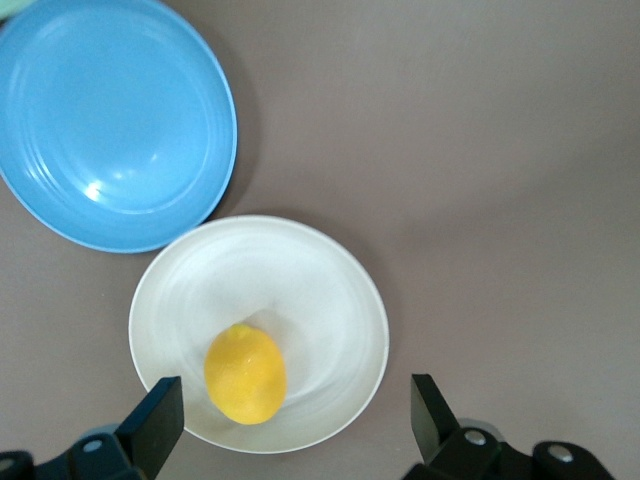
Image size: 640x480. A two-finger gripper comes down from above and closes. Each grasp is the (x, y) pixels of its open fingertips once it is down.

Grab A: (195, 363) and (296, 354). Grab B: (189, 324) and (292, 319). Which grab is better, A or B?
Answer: A

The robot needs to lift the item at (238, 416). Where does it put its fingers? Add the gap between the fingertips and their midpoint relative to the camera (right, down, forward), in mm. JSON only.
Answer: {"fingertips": [[198, 378], [297, 362]], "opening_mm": 87, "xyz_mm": [-63, 109, 326]}

